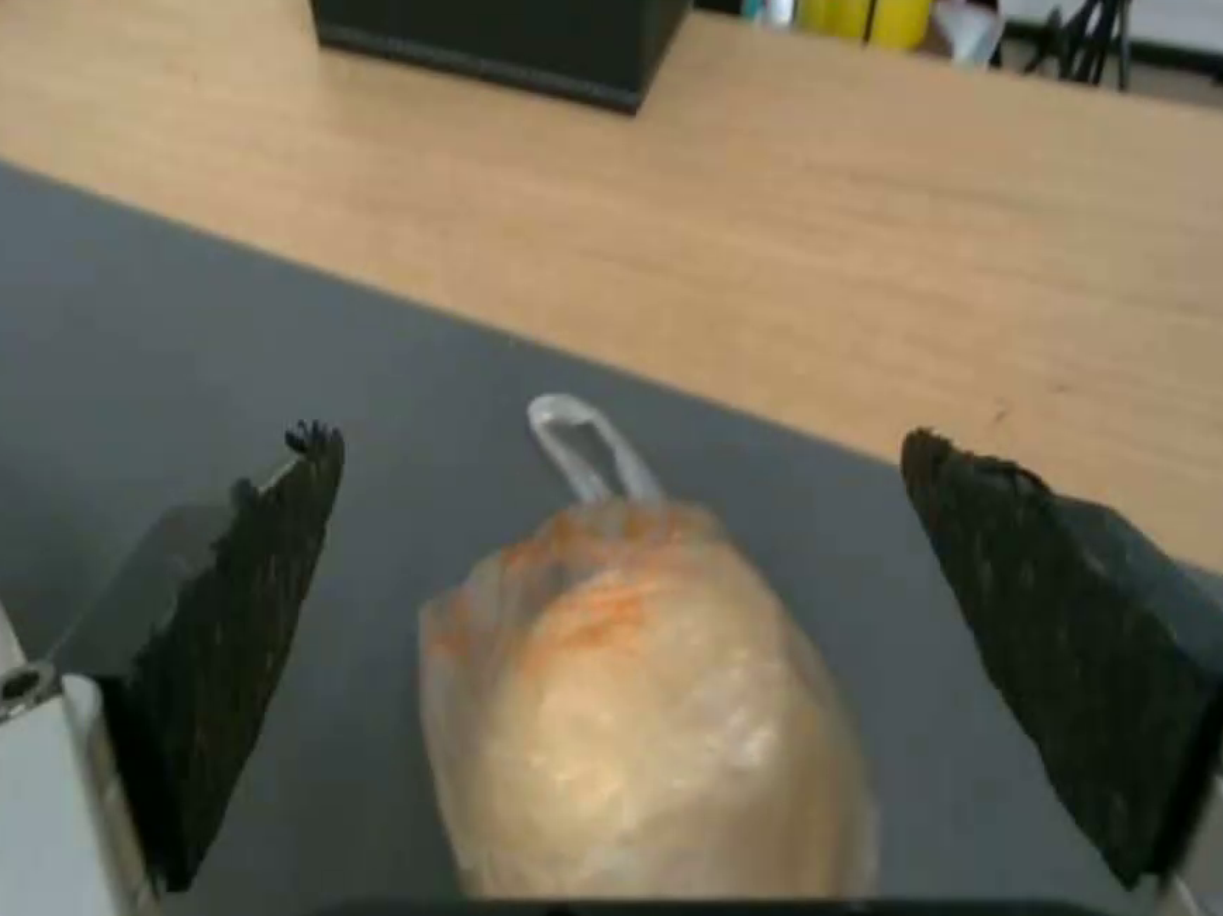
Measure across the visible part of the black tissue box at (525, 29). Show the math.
True span ≈ 20.5 cm
Opposite edges: (317, 29), (674, 29)
Span in the image = 674 - 317 = 357 px
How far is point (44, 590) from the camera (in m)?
0.20
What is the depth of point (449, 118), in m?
0.35
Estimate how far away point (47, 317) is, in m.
0.26
